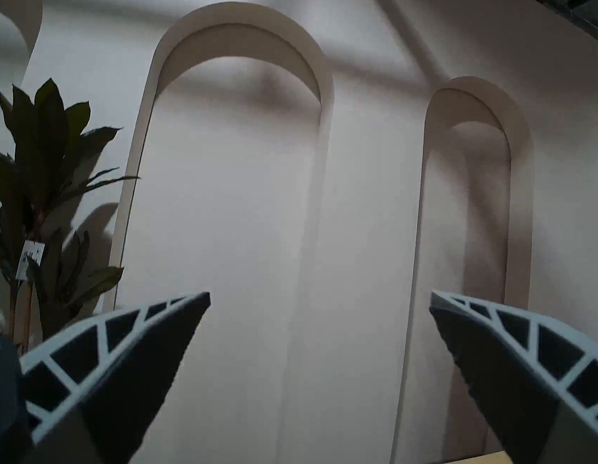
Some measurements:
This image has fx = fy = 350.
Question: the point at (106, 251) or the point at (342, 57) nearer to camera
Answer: The point at (106, 251).

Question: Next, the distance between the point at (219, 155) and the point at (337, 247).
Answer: 2.2 ft.

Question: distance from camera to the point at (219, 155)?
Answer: 5.2 ft.

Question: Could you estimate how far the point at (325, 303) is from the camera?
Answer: 5.0 ft.

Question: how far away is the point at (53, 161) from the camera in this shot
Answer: 3.2 ft.

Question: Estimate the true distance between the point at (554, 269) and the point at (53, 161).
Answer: 8.2 ft.

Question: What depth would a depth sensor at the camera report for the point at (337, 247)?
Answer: 5.0 ft.

